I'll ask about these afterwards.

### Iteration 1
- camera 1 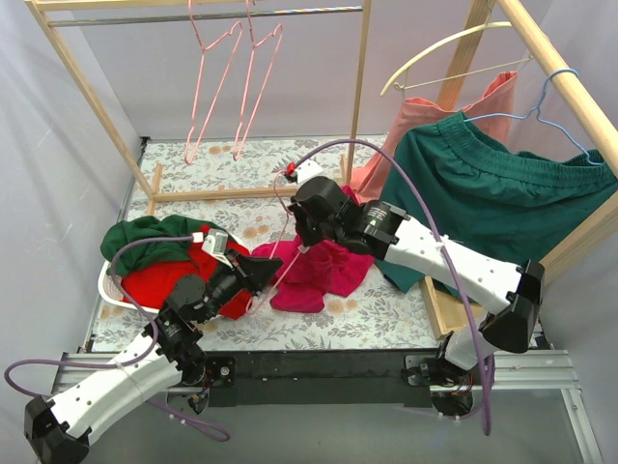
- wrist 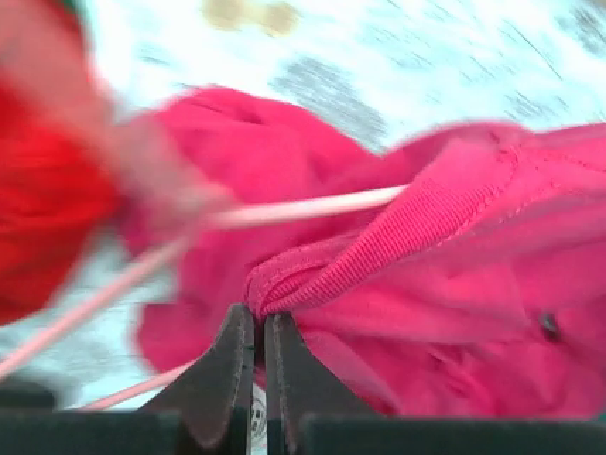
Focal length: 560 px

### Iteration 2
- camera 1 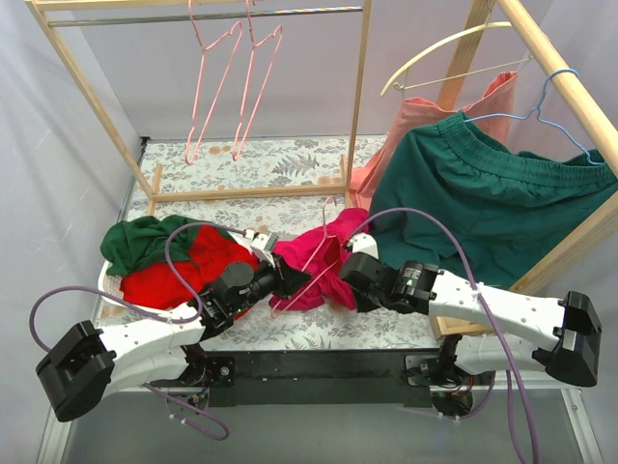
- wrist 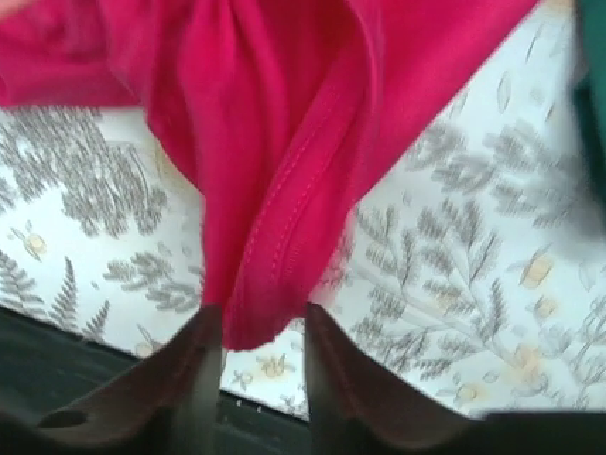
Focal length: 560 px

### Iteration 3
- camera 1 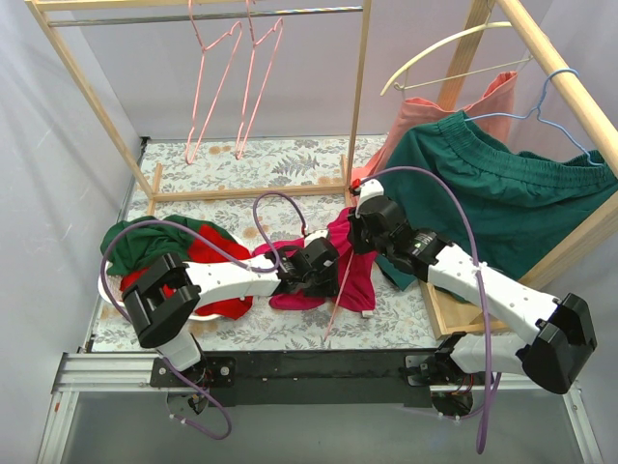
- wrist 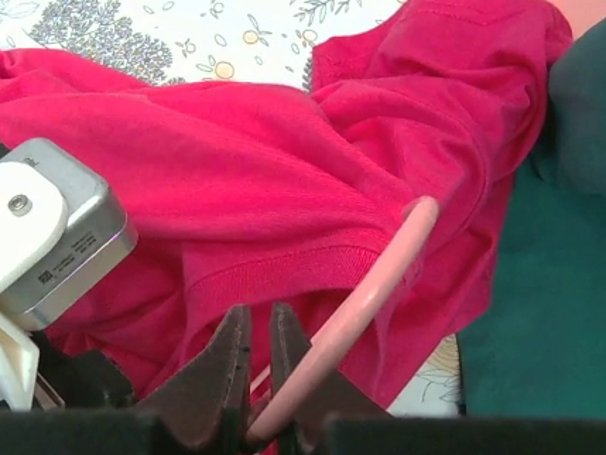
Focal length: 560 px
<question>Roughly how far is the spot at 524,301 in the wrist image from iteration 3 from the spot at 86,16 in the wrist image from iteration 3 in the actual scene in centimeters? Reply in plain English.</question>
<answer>The distance from the spot at 524,301 in the wrist image from iteration 3 to the spot at 86,16 in the wrist image from iteration 3 is 29.5 cm.</answer>
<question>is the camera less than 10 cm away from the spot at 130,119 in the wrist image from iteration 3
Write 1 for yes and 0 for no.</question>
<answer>0</answer>
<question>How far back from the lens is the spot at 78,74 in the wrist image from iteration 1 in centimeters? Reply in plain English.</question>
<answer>Relative to the camera, the spot at 78,74 in the wrist image from iteration 1 sits at a depth of 31.0 cm.</answer>
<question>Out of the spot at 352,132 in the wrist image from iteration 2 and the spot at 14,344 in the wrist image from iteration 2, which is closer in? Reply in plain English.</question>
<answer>The nearer to the camera, of the spot at 352,132 in the wrist image from iteration 2 and the spot at 14,344 in the wrist image from iteration 2, is the spot at 352,132 in the wrist image from iteration 2.</answer>
